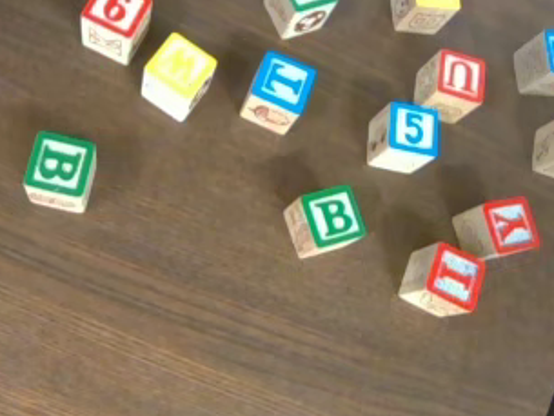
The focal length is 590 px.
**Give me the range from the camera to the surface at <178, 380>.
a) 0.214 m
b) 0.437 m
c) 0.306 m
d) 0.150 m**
c

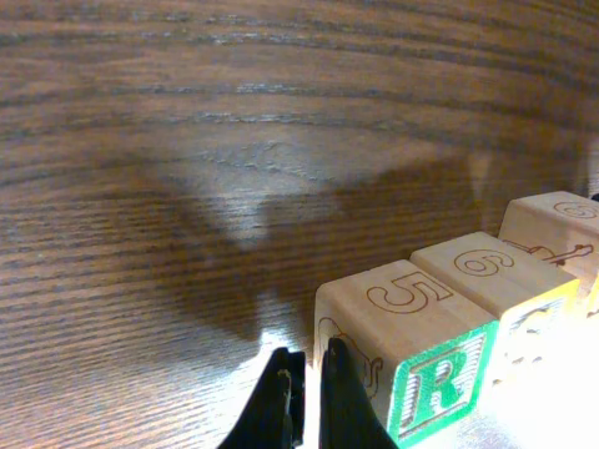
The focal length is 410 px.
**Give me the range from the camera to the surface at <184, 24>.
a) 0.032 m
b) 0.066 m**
b

